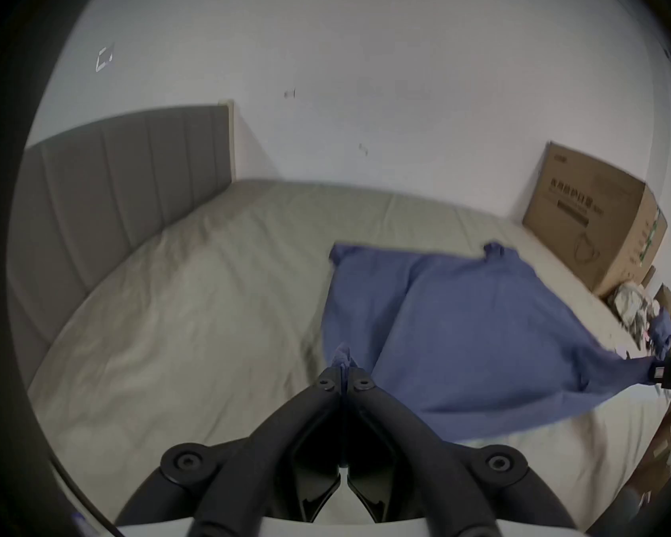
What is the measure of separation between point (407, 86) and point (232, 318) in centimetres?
98.4

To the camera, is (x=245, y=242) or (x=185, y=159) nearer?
(x=245, y=242)

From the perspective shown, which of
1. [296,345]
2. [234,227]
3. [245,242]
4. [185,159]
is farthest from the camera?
[185,159]

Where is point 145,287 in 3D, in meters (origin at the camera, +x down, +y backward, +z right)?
(0.034, -0.325, -0.354)

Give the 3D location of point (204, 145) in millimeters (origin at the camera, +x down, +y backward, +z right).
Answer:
(-442, -648, -473)

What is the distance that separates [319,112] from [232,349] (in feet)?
2.996

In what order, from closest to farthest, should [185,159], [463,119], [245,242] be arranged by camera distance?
[245,242] → [185,159] → [463,119]

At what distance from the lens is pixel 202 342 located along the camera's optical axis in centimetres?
26.3

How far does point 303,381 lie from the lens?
24.2 cm

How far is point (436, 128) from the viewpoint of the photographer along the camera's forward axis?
0.767m

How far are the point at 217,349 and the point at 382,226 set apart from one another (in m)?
0.496

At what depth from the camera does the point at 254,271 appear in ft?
1.294

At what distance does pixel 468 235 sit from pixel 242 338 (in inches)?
27.11

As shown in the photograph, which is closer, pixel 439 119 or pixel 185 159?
pixel 185 159

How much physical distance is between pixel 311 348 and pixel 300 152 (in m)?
0.876

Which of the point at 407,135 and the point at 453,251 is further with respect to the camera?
the point at 407,135

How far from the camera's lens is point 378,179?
93.6 cm

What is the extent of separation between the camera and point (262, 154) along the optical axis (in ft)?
2.984

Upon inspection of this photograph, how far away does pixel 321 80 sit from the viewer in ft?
2.305

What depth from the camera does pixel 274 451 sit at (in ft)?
0.159

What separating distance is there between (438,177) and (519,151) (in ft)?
1.513

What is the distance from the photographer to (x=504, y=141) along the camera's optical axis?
2.390 ft

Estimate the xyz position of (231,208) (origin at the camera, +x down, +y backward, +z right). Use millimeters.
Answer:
(-182, -621, -313)
